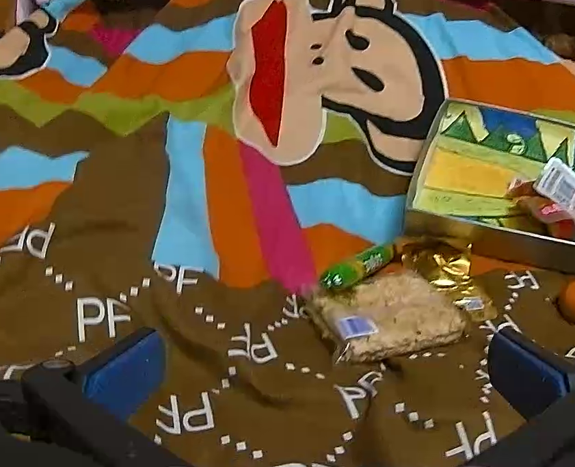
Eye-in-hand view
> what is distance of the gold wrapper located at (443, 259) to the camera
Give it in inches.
Approximately 15.4 in.
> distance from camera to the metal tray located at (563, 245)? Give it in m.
Looks like 0.372 m.
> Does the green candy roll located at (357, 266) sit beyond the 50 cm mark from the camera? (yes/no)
no
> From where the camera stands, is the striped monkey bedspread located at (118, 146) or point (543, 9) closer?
I'd say the striped monkey bedspread located at (118, 146).
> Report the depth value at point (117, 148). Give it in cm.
It's about 38.1 cm away.
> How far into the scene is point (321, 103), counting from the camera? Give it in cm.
The depth is 53.8 cm.
